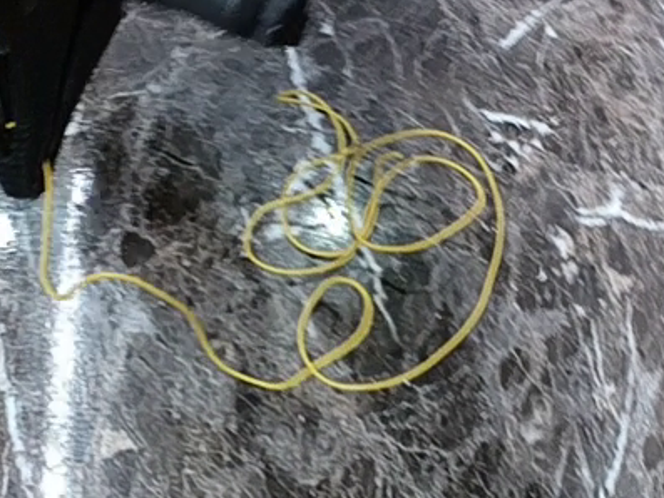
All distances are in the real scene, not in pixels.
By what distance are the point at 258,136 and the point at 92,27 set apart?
4.20 inches

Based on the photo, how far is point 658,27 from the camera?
340mm

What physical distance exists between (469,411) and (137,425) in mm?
137

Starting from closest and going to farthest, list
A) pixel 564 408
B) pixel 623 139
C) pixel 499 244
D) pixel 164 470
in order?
pixel 164 470, pixel 564 408, pixel 499 244, pixel 623 139

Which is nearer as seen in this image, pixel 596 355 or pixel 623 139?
pixel 596 355

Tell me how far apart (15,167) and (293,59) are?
158 mm

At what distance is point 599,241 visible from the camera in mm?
268

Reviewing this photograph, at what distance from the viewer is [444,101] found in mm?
290

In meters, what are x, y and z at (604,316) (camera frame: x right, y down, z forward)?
(0.131, 0.031, 0.253)

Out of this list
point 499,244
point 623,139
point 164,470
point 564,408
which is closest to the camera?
point 164,470

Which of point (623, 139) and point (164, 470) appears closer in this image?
point (164, 470)

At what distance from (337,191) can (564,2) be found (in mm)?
216

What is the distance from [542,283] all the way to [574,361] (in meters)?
0.039

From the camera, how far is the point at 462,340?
0.242m

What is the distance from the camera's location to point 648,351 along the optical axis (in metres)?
0.248

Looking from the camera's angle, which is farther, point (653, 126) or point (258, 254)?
point (653, 126)

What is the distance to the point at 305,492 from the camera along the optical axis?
0.212 meters

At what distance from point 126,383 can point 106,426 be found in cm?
2.0

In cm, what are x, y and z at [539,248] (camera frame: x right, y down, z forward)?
(9.9, -0.1, 26.3)

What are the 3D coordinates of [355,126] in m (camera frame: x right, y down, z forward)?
(0.012, -0.060, 0.278)

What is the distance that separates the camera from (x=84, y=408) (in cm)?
21.5

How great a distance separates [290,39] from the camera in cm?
15.4

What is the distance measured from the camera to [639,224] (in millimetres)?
275
